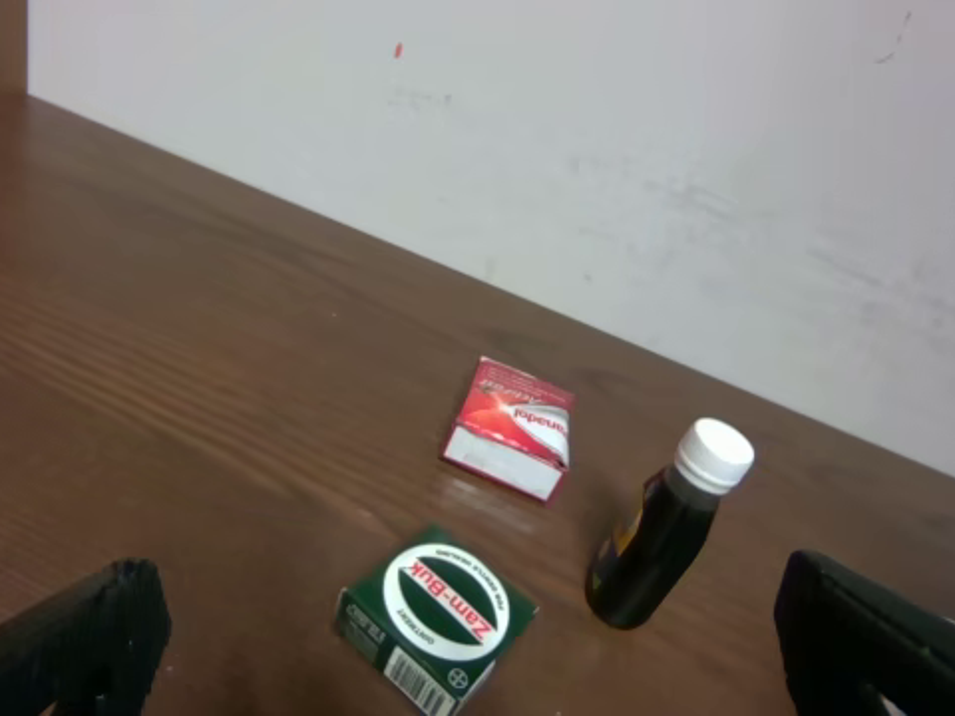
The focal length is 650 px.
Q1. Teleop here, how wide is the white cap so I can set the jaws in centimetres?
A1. 2.9

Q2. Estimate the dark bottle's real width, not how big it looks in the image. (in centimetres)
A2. 3.3

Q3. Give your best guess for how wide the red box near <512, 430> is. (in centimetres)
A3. 6.5

